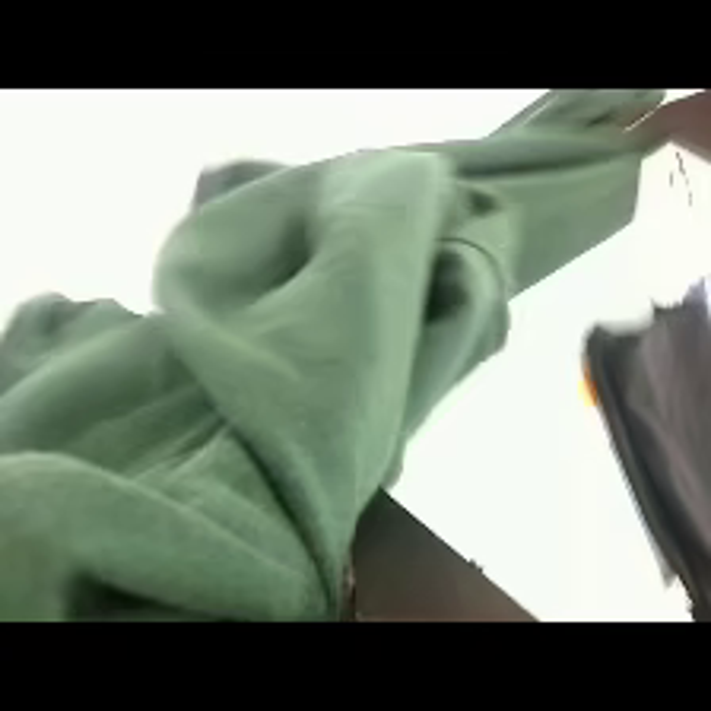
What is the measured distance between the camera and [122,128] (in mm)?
454

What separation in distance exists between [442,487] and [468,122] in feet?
1.03

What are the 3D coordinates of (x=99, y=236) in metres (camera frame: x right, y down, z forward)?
(-0.132, -0.075, 0.434)

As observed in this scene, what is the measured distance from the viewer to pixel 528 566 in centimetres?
60.1

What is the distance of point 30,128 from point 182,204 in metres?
0.09

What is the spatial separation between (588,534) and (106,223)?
0.47 metres

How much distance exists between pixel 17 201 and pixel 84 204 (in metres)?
0.04

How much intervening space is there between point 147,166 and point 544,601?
44.0 centimetres

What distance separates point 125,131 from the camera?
45.5cm

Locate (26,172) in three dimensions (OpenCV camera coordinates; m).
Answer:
(-0.166, -0.106, 0.415)

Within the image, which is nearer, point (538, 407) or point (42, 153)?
point (42, 153)

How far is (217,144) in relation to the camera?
49.3 cm

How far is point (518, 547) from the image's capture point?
0.60 m

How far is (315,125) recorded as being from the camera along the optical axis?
21.67 inches

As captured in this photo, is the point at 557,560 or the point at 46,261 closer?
the point at 46,261

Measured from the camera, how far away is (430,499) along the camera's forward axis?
558 mm

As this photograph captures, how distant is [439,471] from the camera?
566 mm

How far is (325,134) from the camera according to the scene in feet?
1.81

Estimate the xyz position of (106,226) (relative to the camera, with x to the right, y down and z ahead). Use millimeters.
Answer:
(-129, -81, 438)

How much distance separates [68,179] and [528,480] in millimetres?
411
